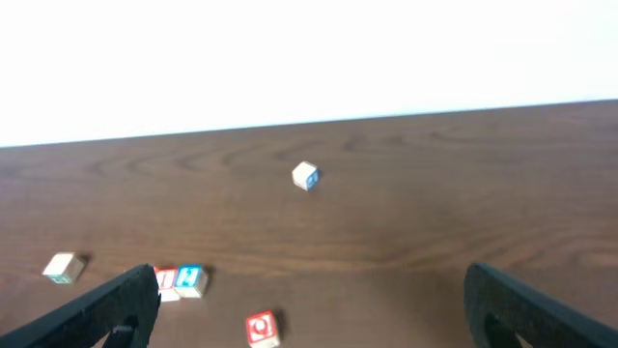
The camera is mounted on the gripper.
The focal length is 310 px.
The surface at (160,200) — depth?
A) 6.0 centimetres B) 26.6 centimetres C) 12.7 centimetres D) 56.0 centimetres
D) 56.0 centimetres
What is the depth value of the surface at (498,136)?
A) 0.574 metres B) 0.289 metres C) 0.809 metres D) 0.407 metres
A) 0.574 metres
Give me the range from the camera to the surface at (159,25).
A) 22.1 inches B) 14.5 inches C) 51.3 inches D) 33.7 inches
A) 22.1 inches
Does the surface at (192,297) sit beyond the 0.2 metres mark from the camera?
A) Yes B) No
A) Yes
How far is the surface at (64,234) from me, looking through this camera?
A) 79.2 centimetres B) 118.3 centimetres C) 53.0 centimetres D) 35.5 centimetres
C) 53.0 centimetres
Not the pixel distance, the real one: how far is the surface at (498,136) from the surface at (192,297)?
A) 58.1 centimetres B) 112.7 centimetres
A) 58.1 centimetres
